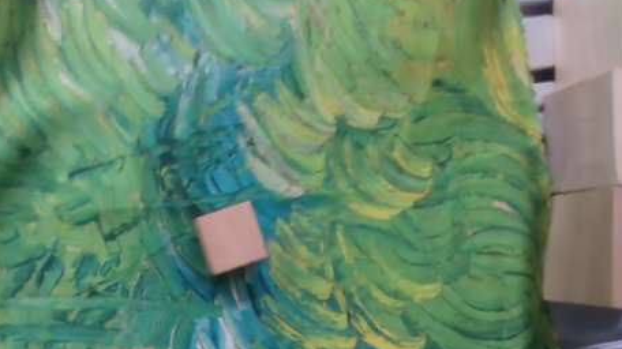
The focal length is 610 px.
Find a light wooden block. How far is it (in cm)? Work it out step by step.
Position in the image: (610, 241)
Edges: (608, 188), (608, 306)
Apparent size = 306 - 188 = 118 px
Physical size ≈ 5.9 cm
Depth = focal length · physical size / apparent size = 610 · 5.9 / 118 = 30.5 cm
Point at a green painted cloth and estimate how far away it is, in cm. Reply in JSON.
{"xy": [40, 117], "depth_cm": 33.1}
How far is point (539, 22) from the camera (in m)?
0.37
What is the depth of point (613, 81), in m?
0.31
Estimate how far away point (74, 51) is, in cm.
33.5
